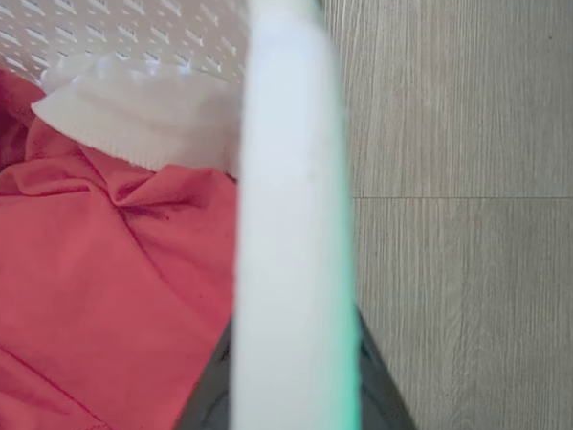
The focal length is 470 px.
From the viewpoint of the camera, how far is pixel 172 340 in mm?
163

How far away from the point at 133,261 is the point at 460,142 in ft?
0.886

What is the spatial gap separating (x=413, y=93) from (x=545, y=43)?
0.100 m

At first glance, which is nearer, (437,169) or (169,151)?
(169,151)

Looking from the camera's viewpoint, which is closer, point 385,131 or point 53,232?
point 53,232

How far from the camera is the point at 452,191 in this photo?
349 mm

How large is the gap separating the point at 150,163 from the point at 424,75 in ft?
0.839

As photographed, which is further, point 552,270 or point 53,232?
point 552,270

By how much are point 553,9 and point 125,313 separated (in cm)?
36.0

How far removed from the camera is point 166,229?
172mm

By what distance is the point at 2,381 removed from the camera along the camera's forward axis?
0.536 ft

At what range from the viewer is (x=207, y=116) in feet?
0.588

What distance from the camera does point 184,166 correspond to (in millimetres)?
175

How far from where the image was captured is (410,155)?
35.7 centimetres

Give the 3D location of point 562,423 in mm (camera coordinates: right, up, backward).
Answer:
(194, -146, -325)

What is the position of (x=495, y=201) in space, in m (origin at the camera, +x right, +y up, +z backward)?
(0.154, 0.010, -0.343)

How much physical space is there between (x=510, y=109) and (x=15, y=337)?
0.338 metres

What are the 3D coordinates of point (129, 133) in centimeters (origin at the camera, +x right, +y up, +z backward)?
(-5.8, 3.0, -17.3)

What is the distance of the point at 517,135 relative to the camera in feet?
1.121

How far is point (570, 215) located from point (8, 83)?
353 mm

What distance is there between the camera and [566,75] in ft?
1.101
